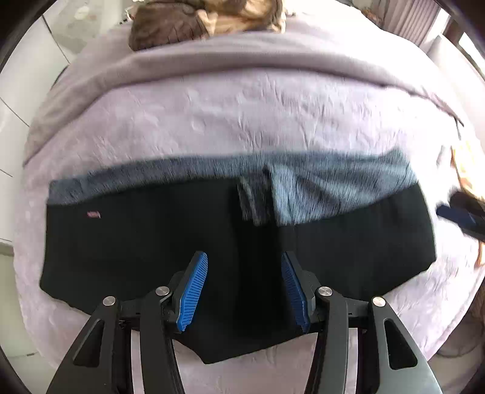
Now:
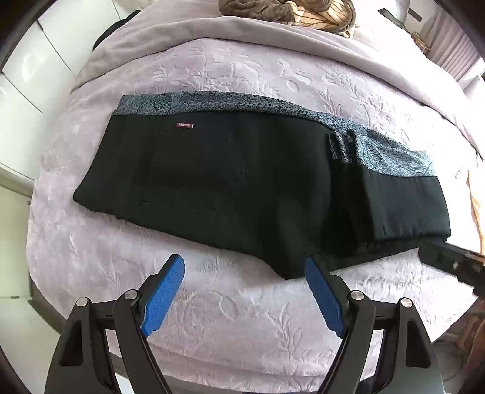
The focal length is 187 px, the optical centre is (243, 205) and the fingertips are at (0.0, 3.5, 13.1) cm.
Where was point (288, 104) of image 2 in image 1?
[177, 167]
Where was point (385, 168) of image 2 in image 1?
[329, 207]
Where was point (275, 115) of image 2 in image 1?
[163, 185]
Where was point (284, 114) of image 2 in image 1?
[172, 183]
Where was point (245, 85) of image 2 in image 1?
[142, 144]
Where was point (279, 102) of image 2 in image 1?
[169, 165]
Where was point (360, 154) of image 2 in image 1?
[282, 204]
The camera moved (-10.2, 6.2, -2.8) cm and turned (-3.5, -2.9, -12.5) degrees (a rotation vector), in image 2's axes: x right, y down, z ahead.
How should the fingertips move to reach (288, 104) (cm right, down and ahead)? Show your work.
In image 1: (177, 167)
Lens distortion: too large to triangulate
Depth ≈ 21.9 cm
Right of the camera ≈ 6.1 cm
Down from the camera ≈ -13.5 cm
From the fingertips = (right, down, depth) − fingertips = (6.1, -13.5, 21.9) − (0.0, 3.5, 13.1) = (6.1, -17.0, 8.8) cm
Would closing now pinch that exact spot? no
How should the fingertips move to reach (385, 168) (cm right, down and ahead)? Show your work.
In image 1: (329, 207)
Lens distortion: too large to triangulate
Depth ≈ 20.2 cm
Right of the camera ≈ 19.8 cm
Down from the camera ≈ -5.2 cm
From the fingertips = (right, down, depth) − fingertips = (19.8, -5.2, 20.2) − (0.0, 3.5, 13.1) = (19.8, -8.7, 7.1) cm
Would closing now pinch that exact spot? no
